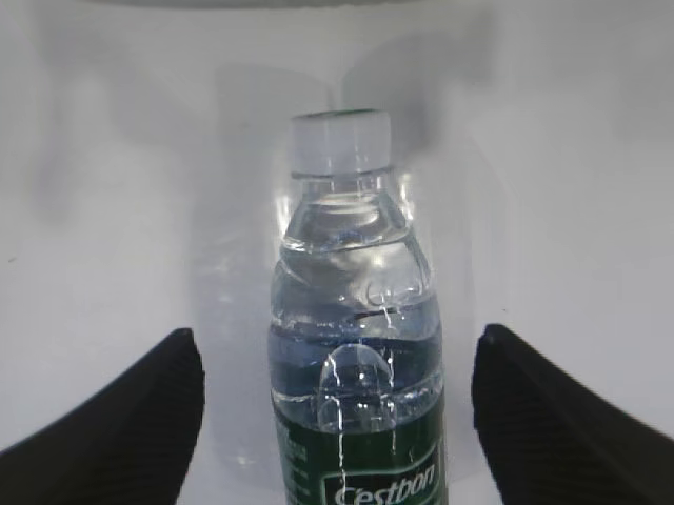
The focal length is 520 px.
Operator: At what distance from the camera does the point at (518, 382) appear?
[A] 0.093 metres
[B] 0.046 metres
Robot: A
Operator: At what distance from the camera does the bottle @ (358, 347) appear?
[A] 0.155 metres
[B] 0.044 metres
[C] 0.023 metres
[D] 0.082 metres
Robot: A
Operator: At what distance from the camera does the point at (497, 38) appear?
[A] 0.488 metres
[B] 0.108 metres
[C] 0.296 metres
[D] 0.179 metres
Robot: D
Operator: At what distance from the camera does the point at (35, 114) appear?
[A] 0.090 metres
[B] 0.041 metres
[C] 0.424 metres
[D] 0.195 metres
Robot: D
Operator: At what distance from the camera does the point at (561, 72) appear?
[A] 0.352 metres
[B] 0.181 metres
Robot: B
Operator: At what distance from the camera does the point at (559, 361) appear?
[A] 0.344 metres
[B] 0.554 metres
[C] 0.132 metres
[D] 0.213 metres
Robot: D
